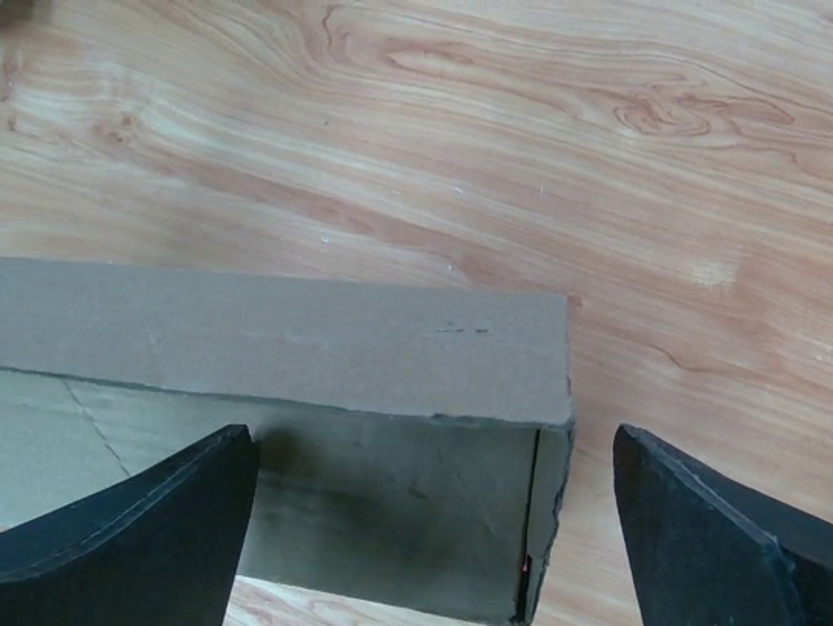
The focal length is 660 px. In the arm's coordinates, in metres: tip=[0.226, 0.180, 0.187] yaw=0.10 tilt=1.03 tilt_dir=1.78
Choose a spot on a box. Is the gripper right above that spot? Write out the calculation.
Box: at (2, 380)
Where the gripper would land: (406, 445)
Offset right in the image: about -0.086 m
Offset up in the image: about 0.014 m
Image right, in the arm's axes = (cos(yaw), sin(yaw)) = (cos(0.10), sin(0.10)) = (0.995, 0.100)
Image up, in the arm's axes = (-sin(yaw), cos(yaw)) = (-0.100, 0.995)
Move = offset right * image right + offset up * image up = -0.086 * (0.995, 0.100) + 0.014 * (-0.100, 0.995) = (-0.087, 0.005) m
Goal = tip + move = (0.226, 0.180) + (-0.087, 0.005) = (0.139, 0.185) m
Length of the move = sqrt((-0.087)^2 + 0.005^2) = 0.087 m
Lined up (within 0.02 m)? 0.087 >= 0.02, so no
